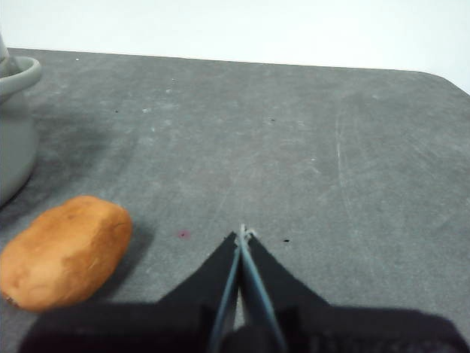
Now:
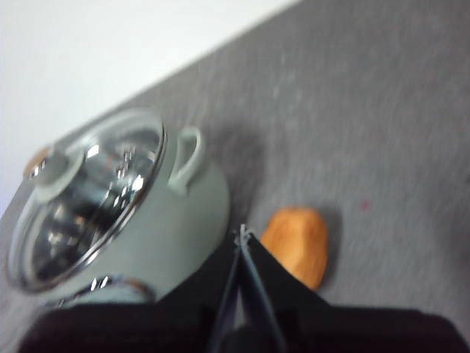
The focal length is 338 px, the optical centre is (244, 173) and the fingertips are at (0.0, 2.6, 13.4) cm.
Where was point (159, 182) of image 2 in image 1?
out of view
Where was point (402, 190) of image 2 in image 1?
[225, 232]
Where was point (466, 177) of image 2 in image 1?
[285, 237]
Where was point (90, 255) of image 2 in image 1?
out of view
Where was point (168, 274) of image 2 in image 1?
out of view
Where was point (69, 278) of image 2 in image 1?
out of view
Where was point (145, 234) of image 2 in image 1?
out of view
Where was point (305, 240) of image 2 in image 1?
[101, 231]
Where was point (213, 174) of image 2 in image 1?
[27, 132]
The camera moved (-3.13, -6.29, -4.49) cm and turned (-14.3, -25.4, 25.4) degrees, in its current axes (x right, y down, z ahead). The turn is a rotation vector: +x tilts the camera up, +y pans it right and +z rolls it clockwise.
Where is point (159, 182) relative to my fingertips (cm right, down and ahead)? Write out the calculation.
In image 1: out of view, so can't triangulate
Depth by eye ≈ 32.3 cm
Right of the camera = (x − centre x) × depth / focal length = (159 − 244) × 32.3 / 338 = -8.1 cm
Down from the camera = (y − centre y) × depth / focal length = (182 − 173) × 32.3 / 338 = 0.9 cm
Offset = (right, down, depth) − fingertips = (-8.1, 0.9, 32.3) − (0.0, 2.6, 13.4) = (-8.1, -1.7, 18.9) cm
Between the fingers? no
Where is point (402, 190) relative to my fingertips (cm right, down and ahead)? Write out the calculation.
In image 1: (225, 232)
Lens distortion: small
Corrected for the turn = (225, 232) rotated by (14.3, 25.4, -25.4) degrees = (387, 117)
Disparity in y = 117 − 190 = -73 px
Pixels from centre = 117 − 173 = -56 px
Depth = (focal length × move down − pixels from centre × move ahead) / disparity = (338 × (-6.29) − (-56) × (-4.49)) / (-73) = (-2126.02 − 251.44) / (-73) = -2377.46 / (-73) = 32.6 cm
Right of the camera = (x − centre x) × depth / focal length = (402 − 244) × 32.6 / 338 = 15.2 cm
Down from the camera = (y − centre y) × depth / focal length = (190 − 173) × 32.6 / 338 = 1.6 cm
Offset = (right, down, depth) − fingertips = (15.2, 1.6, 32.6) − (0.0, 2.6, 13.4) = (15.2, -1.0, 19.2) cm
Between the fingers? no
